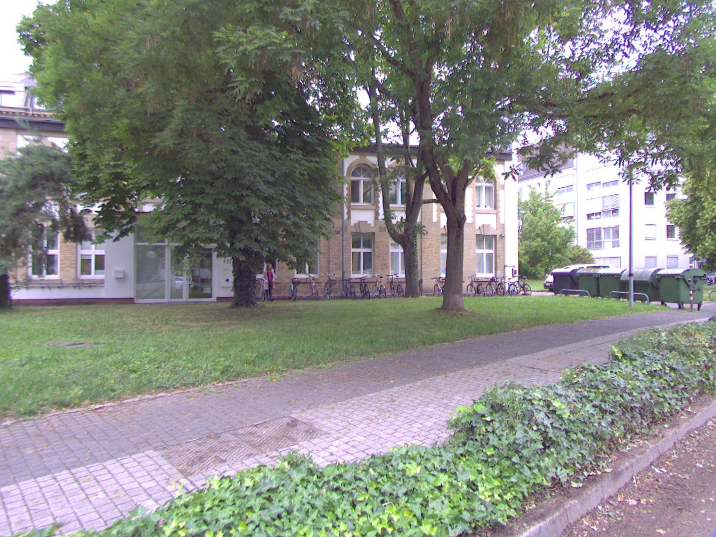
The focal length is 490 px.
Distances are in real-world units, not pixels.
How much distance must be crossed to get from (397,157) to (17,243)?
1285 centimetres

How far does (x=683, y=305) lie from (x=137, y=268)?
2228cm

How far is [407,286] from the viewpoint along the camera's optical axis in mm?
19806

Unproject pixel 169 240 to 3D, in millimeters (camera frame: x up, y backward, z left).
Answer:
(576, -10400, 3996)

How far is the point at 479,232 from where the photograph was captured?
2695 centimetres

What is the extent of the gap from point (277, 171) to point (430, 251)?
619 inches

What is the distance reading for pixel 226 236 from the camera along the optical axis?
10689 millimetres

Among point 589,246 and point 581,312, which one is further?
point 589,246

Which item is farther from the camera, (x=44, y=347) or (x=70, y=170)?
(x=70, y=170)

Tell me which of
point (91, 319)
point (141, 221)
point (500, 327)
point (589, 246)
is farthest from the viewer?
point (589, 246)

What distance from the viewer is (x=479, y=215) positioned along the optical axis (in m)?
27.0

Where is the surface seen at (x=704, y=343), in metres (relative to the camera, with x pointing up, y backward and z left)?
(-0.75, -5.11, -3.62)

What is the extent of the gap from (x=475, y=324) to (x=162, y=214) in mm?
7547

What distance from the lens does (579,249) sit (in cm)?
4844

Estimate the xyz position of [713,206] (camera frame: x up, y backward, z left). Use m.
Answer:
(3.79, -31.27, -22.80)

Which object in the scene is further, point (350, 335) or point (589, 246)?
point (589, 246)

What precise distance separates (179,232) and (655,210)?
164ft

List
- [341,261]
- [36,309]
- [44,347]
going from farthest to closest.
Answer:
[341,261] > [36,309] > [44,347]

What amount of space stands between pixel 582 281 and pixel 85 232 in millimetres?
20827

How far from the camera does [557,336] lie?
914 cm

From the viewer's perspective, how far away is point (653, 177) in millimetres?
11200

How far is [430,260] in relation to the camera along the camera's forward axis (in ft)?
85.4

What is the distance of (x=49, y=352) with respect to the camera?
7334mm
